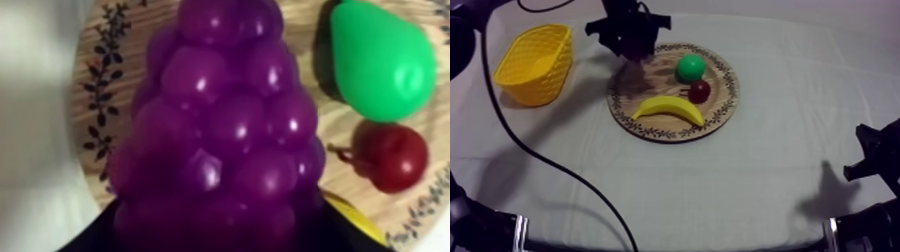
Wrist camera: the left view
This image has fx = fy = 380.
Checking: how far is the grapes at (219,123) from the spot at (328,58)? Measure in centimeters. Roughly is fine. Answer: Around 19cm.
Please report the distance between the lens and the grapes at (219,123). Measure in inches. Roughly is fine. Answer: 4in.
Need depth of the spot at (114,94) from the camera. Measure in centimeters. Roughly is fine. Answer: About 25cm.
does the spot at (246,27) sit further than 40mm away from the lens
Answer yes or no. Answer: yes
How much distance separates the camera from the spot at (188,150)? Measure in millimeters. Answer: Approximately 95mm.
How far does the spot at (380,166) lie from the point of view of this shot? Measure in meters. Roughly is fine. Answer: Its depth is about 0.25m.
